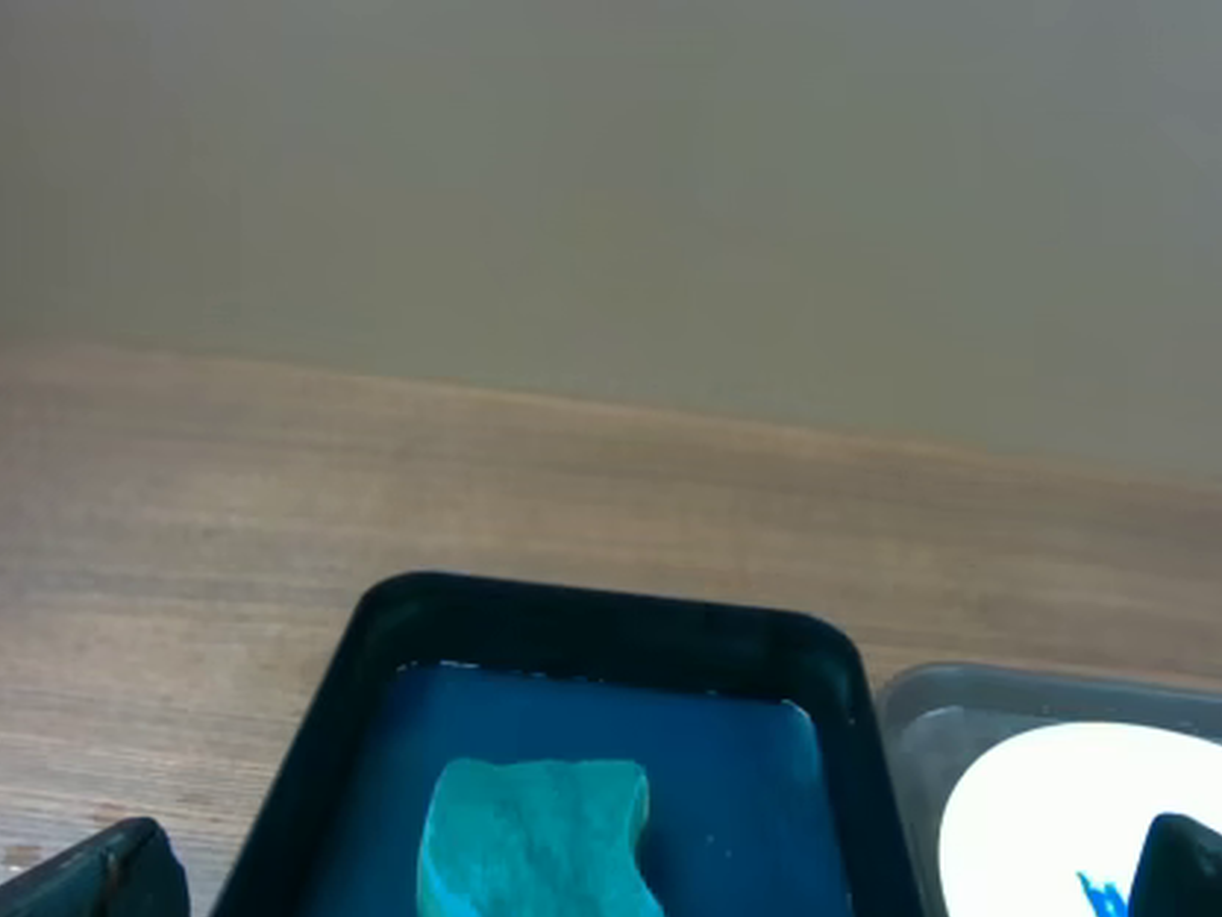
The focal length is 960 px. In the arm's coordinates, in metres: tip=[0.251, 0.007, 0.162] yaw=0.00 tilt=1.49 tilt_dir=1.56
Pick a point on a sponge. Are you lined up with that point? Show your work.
Sponge: at (574, 912)
Spot straight below the gripper: below the image
Gap right in the image ≈ -0.004 m
Gap up in the image ≈ 0.101 m
Image right, in the arm's axes = (cos(yaw), sin(yaw)) = (cos(0.00), sin(0.00)) = (1.000, 0.000)
Image up, in the arm's axes = (-sin(yaw), cos(yaw)) = (0.000, 1.000)
Move = gap right × image right + gap up × image up = -0.004 × (1.000, 0.000) + 0.101 × (0.000, 1.000) = (-0.004, 0.101) m
Goal = tip + move = (0.251, 0.007) + (-0.004, 0.101) = (0.247, 0.108) m
Distance to move = √((-0.004)² + 0.101²) = 0.101 m
Lined up (within 0.02 m)? 0.101 ≥ 0.02, so no
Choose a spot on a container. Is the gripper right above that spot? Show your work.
Container: at (380, 853)
Spot straight below the gripper: below the image
Gap right in the image ≈ -0.066 m
Gap up in the image ≈ 0.140 m
Image right, in the arm's axes = (cos(yaw), sin(yaw)) = (cos(0.00), sin(0.00)) = (1.000, 0.000)
Image up, in the arm's axes = (-sin(yaw), cos(yaw)) = (0.000, 1.000)
Move = gap right × image right + gap up × image up = -0.066 × (1.000, 0.000) + 0.140 × (0.000, 1.000) = (-0.066, 0.140) m
Goal = tip + move = (0.251, 0.007) + (-0.066, 0.140) = (0.185, 0.147) m
Distance to move = √((-0.066)² + 0.140²) = 0.155 m
Lined up (within 0.02 m)? 0.155 ≥ 0.02, so no
